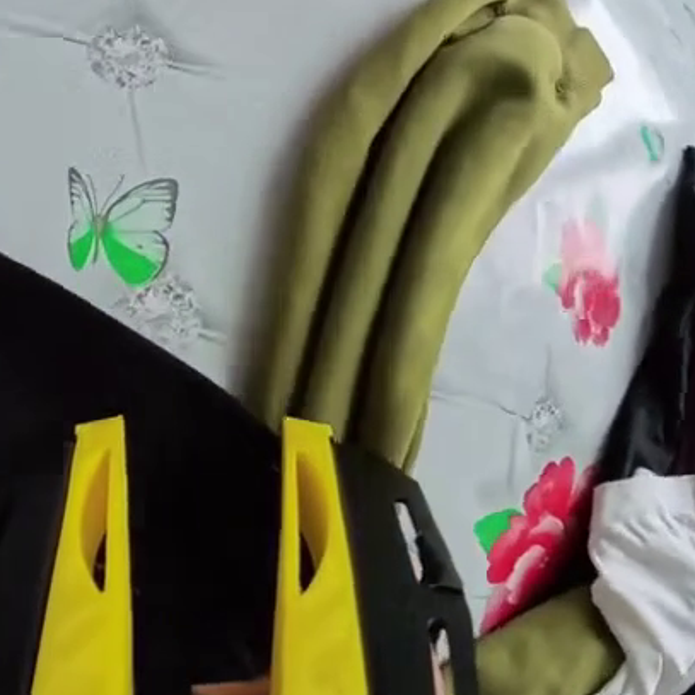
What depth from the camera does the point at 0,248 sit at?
0.122 m

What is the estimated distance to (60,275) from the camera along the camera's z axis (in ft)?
0.430

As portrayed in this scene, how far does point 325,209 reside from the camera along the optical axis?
15.9cm

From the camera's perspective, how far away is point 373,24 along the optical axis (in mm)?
179

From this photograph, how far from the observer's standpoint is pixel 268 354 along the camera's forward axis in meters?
0.155

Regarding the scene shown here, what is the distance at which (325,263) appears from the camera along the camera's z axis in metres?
0.158
